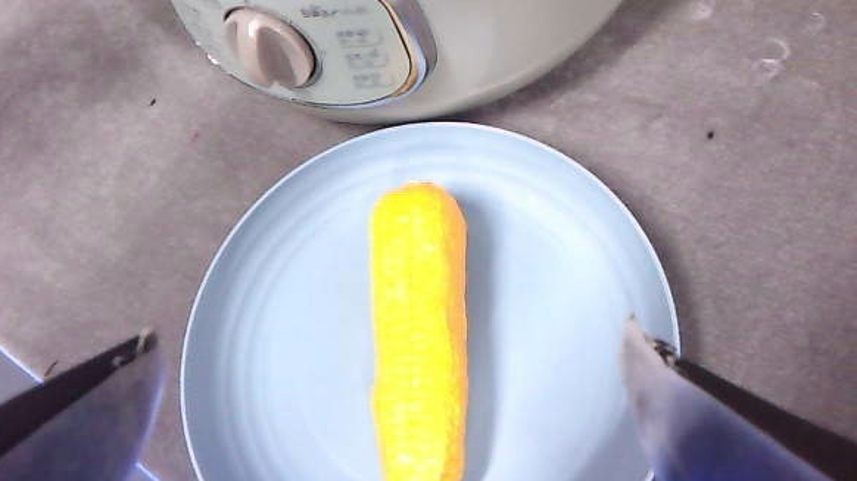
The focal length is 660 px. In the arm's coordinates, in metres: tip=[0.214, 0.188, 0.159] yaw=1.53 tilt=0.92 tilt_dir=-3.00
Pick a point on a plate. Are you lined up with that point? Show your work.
Plate: at (564, 264)
Going straight down, the gripper lands at: (475, 475)
Gap right in the picture ≈ 0.043 m
Gap up in the picture ≈ 0.083 m
Picture right, in the arm's axes = (cos(yaw), sin(yaw)) = (cos(1.53), sin(1.53)) = (0.041, 0.999)
Picture up, in the arm's axes = (-sin(yaw), cos(yaw)) = (-0.999, 0.041)
Move = gap right × picture right + gap up × picture up = 0.043 × (0.041, 0.999) + 0.083 × (-0.999, 0.041) = (-0.081, 0.046) m
Target = tip + move = (0.214, 0.188) + (-0.081, 0.046) = (0.133, 0.234) m
Distance to move = √((-0.081)² + 0.046²) = 0.093 m
Lined up (within 0.02 m)? 0.093 ≥ 0.02, so no
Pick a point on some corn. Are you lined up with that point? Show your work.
Corn: at (417, 224)
Going straight down, the gripper lands at: (475, 475)
Gap right in the picture ≈ -0.014 m
Gap up in the picture ≈ 0.087 m
Picture right, in the arm's axes = (cos(yaw), sin(yaw)) = (cos(1.53), sin(1.53)) = (0.041, 0.999)
Picture up, in the arm's axes = (-sin(yaw), cos(yaw)) = (-0.999, 0.041)
Move = gap right × picture right + gap up × picture up = -0.014 × (0.041, 0.999) + 0.087 × (-0.999, 0.041) = (-0.087, -0.010) m
Target = tip + move = (0.214, 0.188) + (-0.087, -0.010) = (0.127, 0.178) m
Distance to move = √((-0.087)² + (-0.010)²) = 0.088 m
Lined up (within 0.02 m)? 0.088 ≥ 0.02, so no
